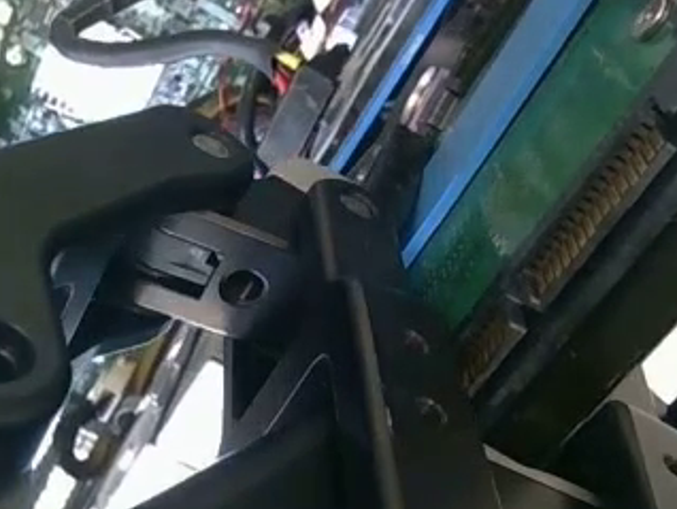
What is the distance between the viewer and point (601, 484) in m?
0.10

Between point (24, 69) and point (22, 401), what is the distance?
0.34 m

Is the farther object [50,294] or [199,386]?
[199,386]

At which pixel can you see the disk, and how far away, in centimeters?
(563, 158), 10.4 centimeters

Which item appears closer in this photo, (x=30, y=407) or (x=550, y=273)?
(x=30, y=407)

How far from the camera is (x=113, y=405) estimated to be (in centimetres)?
43.8

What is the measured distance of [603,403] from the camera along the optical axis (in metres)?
0.11

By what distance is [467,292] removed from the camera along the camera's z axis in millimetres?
113

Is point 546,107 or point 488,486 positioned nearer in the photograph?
point 488,486

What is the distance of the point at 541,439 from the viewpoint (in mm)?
110

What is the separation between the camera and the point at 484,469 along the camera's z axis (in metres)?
0.08

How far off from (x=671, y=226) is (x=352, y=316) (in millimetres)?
38

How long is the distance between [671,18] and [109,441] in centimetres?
38.3

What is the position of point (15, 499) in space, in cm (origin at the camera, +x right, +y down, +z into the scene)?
(-2.6, 2.0, 7.2)

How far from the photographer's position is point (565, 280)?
0.10m

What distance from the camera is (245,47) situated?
0.17 metres

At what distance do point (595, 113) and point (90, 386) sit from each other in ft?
1.30

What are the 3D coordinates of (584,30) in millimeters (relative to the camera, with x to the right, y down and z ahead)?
(33, -30, 110)
